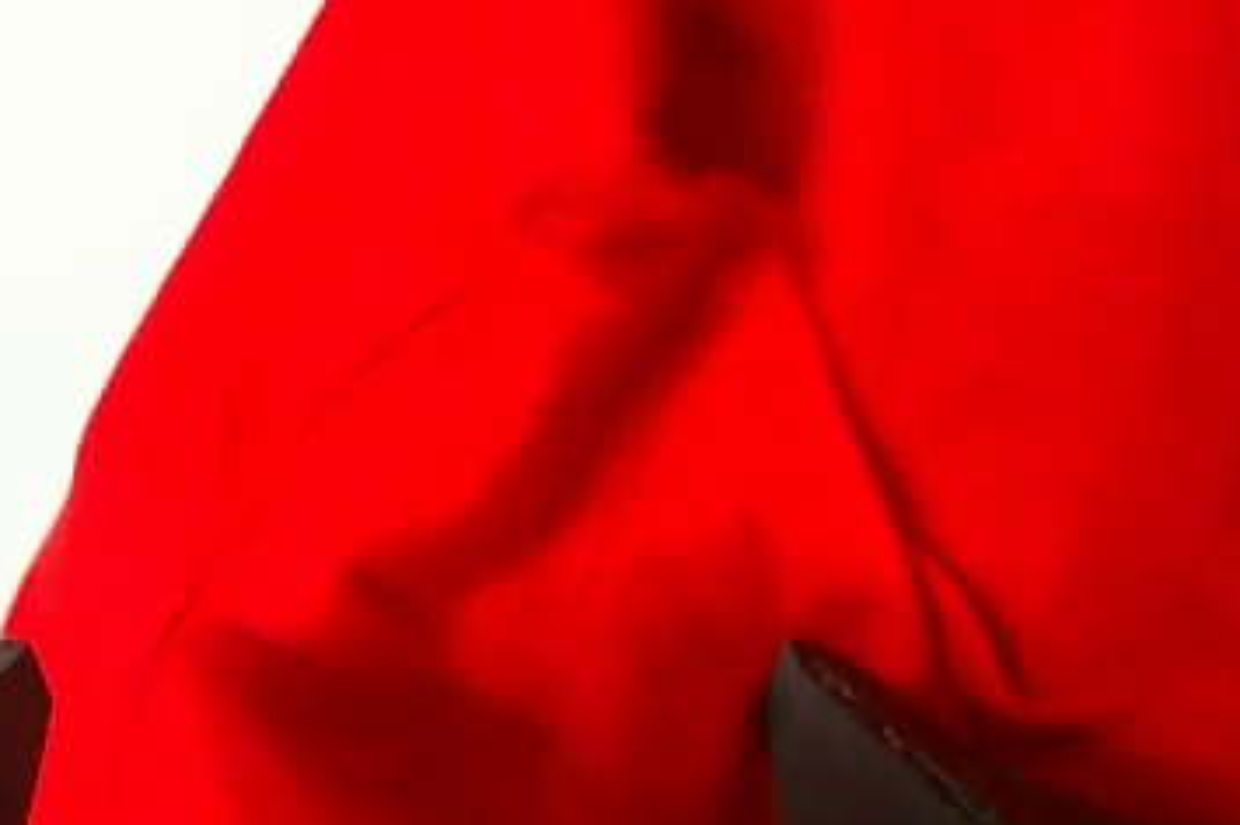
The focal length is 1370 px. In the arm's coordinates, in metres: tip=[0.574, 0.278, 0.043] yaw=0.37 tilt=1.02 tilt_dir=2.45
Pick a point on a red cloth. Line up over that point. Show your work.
Red cloth: pixel (909, 166)
Going straight down, the gripper lands at: (492, 658)
Offset right in the picture ≈ 0.046 m
Offset up in the picture ≈ 0.053 m
Picture right, in the arm's axes = (cos(yaw), sin(yaw)) = (cos(0.37), sin(0.37)) = (0.932, 0.362)
Picture up, in the arm's axes = (-sin(yaw), cos(yaw)) = (-0.362, 0.932)
Move = offset right * picture right + offset up * picture up = 0.046 * (0.932, 0.362) + 0.053 * (-0.362, 0.932) = (0.024, 0.066) m
New position = tip + move = (0.574, 0.278) + (0.024, 0.066) = (0.598, 0.344) m
Distance to move = sqrt(0.024^2 + 0.066^2) = 0.070 m
Lined up already (within 0.02 m)? 0.070 >= 0.02, so no
